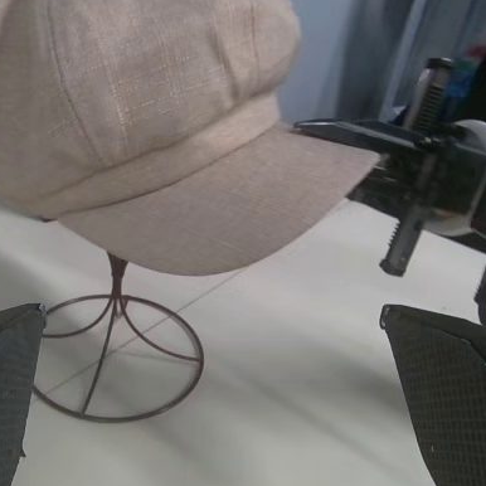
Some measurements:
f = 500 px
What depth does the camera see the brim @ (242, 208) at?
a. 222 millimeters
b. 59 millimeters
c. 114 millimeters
a. 222 millimeters
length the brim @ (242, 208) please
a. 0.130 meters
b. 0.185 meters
a. 0.130 meters
